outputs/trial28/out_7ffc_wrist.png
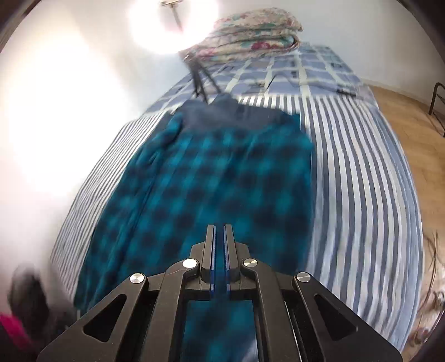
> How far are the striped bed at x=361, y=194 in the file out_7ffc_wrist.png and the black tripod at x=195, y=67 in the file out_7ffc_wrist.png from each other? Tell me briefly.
approx 57.7 centimeters
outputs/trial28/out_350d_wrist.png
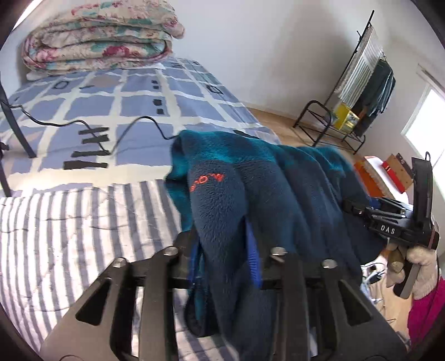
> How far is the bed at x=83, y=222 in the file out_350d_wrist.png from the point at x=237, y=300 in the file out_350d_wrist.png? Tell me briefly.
Somewhere around 18.7 centimeters.
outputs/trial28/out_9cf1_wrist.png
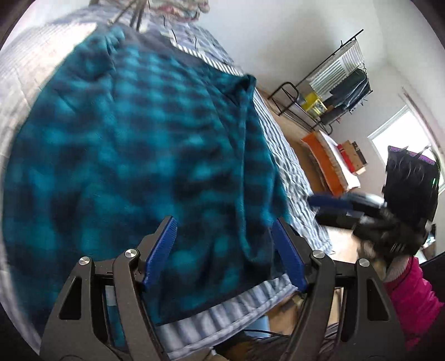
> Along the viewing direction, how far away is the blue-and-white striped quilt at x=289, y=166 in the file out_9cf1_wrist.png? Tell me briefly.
It's about 42.5 centimeters away.
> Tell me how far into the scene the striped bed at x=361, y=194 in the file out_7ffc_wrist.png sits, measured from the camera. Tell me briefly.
I'd estimate 20.1 centimeters.
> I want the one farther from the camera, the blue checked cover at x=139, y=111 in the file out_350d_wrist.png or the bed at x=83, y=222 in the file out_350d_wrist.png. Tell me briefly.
The more distant is the blue checked cover.
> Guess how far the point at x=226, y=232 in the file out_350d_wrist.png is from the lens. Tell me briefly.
It's roughly 9.7 centimeters from the lens.
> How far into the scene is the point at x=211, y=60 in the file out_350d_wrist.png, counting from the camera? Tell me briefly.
Depth: 107.5 centimeters.
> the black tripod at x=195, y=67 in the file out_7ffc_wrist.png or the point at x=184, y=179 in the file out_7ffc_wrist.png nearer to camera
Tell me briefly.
The point at x=184, y=179 in the file out_7ffc_wrist.png is closest.
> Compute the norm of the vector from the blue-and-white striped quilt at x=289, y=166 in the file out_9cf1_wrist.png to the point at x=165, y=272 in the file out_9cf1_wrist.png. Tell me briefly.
About 39.0 centimeters apart.
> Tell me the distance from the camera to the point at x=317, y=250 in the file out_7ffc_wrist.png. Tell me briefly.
18.8 centimeters or so.
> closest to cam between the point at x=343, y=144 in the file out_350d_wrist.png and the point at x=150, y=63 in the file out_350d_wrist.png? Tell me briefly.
The point at x=150, y=63 in the file out_350d_wrist.png is closest.
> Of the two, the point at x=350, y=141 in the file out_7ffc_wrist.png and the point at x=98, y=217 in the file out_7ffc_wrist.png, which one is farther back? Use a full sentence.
The point at x=98, y=217 in the file out_7ffc_wrist.png is the farther one.
